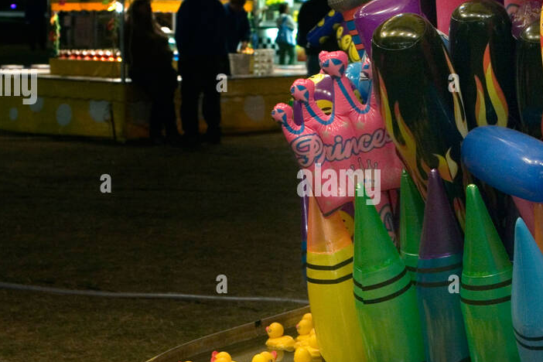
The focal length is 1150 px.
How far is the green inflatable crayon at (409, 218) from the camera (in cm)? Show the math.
Edges: (411, 179), (410, 277)
Actual span ≈ 20.5 cm
Span in pixels = √((411 − 410)² + (277 − 179)²) = 98 px
Distance from the camera = focal length × actual span ÷ span in pixels = 1150 × 20.5 ÷ 98 = 240.6 cm
